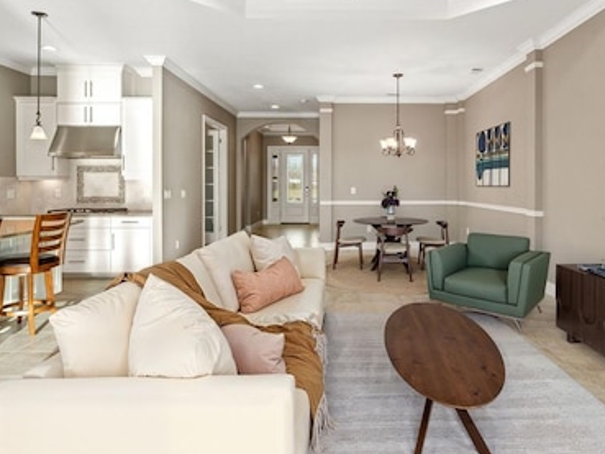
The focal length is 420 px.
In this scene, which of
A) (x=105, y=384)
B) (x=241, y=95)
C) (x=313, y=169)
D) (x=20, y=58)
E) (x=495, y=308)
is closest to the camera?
(x=105, y=384)

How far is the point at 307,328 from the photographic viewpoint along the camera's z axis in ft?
8.25

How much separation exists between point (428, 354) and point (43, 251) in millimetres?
3578

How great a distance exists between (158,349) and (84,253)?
497 centimetres

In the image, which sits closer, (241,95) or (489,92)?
(489,92)

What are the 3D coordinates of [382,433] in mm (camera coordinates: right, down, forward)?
(427, 1038, 2214)

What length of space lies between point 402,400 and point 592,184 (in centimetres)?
273

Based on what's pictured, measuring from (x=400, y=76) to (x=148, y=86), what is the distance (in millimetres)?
3670

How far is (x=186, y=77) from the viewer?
6224 mm

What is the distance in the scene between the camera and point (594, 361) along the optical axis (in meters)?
2.93

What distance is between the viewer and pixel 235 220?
938cm

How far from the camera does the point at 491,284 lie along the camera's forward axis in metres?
3.58

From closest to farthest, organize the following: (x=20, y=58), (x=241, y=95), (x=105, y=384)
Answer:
(x=105, y=384) < (x=20, y=58) < (x=241, y=95)

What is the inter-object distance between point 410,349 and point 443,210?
592 cm

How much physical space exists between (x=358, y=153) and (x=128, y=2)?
15.5ft

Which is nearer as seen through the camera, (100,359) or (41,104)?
(100,359)

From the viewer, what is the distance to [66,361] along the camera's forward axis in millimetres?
1618

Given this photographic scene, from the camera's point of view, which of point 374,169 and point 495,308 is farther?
point 374,169

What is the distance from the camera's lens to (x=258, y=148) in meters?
12.2

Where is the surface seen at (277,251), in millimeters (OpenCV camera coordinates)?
(-171, 185, 3538)

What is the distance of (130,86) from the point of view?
241 inches

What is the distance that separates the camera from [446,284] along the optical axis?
3.87 meters

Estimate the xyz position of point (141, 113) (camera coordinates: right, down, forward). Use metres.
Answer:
(-2.12, -1.56, 5.95)
